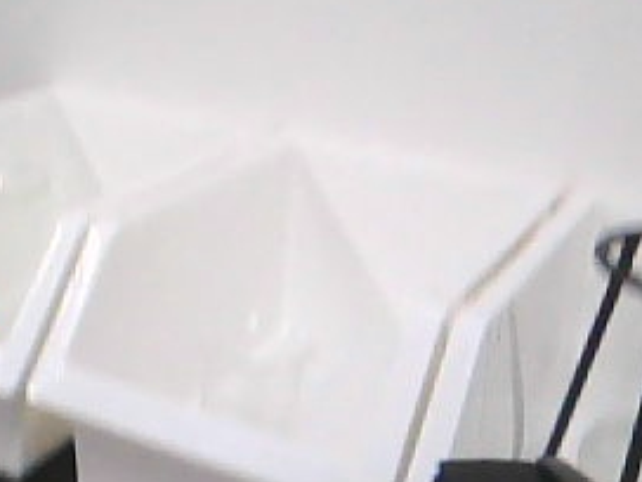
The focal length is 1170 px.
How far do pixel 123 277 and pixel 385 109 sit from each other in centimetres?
19.4

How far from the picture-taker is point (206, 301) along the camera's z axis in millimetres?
564

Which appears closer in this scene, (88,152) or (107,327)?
(107,327)

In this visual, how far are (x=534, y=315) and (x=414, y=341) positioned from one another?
8.2 cm

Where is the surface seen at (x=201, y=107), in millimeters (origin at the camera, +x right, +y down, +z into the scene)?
(-68, -77, 665)

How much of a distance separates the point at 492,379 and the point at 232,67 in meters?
0.275

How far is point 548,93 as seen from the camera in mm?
587

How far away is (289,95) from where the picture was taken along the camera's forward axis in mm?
641

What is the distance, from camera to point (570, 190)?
1.957 ft

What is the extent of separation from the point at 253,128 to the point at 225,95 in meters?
0.025

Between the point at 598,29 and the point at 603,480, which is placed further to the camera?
the point at 598,29

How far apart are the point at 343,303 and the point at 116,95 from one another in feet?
0.607

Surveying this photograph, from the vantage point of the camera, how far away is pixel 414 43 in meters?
0.606

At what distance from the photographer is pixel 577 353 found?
542 mm

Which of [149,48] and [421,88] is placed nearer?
[421,88]

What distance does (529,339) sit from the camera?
49.8 cm

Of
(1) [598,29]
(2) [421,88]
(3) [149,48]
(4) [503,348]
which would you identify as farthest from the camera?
(3) [149,48]

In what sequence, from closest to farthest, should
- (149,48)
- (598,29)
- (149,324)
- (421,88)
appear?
(149,324)
(598,29)
(421,88)
(149,48)

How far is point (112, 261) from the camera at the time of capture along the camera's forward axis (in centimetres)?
48.3

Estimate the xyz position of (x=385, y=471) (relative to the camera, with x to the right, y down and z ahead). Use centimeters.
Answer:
(2.2, 8.0, 41.3)

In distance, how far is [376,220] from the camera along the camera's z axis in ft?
2.060

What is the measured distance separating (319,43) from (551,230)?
0.168m

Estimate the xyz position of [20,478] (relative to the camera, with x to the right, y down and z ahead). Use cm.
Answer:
(-13.2, 10.5, 50.5)
